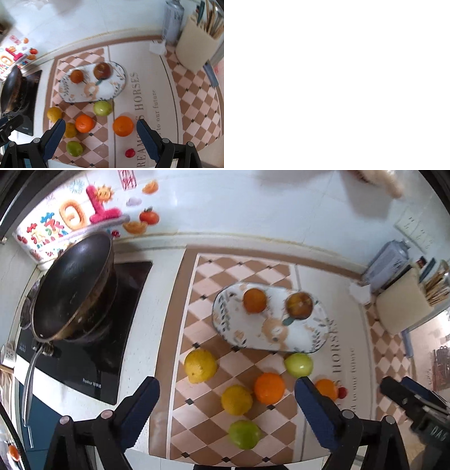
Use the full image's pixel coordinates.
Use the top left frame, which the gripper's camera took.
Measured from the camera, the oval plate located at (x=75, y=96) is 15 in away.
